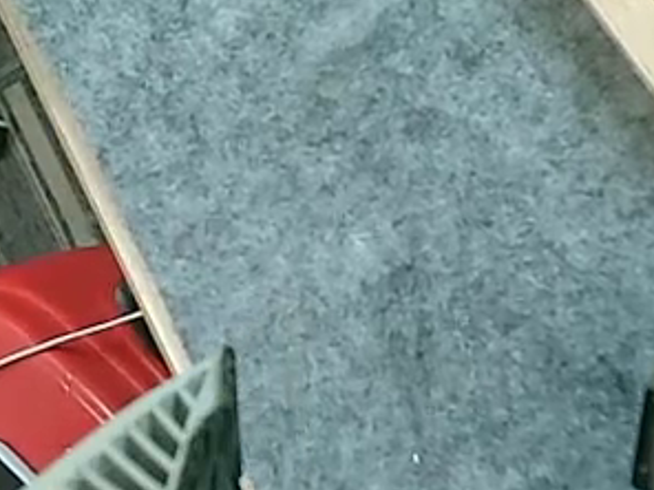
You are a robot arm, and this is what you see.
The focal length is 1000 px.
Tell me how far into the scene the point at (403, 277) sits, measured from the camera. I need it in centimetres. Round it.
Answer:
19 cm
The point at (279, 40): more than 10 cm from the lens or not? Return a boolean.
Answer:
true
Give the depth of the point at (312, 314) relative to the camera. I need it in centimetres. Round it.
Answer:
19 cm
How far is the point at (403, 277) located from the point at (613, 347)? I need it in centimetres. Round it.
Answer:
4 cm
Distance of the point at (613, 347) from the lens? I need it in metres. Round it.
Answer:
0.18 m
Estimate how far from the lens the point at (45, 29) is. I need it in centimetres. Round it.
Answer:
20 cm
